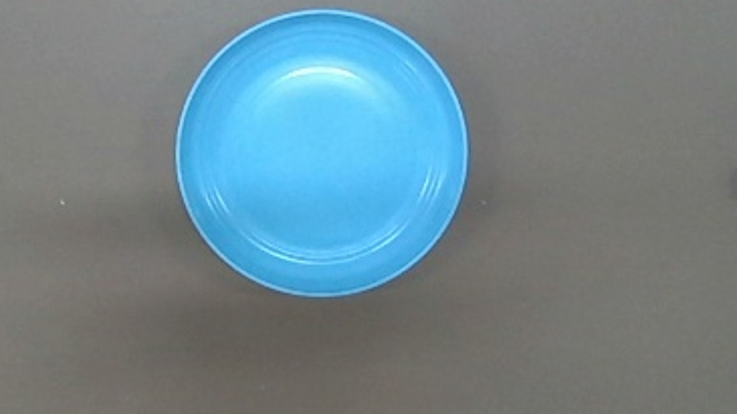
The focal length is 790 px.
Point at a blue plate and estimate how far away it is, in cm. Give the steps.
Position in the image: (322, 136)
Edge pixels: (176, 153), (467, 153)
Size in the image = 467 - 176 = 291 px
Actual size ≈ 19.7 cm
Distance = focal length * actual size / size in the image = 790 * 19.7 / 291 = 53.5 cm
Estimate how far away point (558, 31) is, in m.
0.53
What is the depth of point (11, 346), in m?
0.59
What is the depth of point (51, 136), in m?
0.56
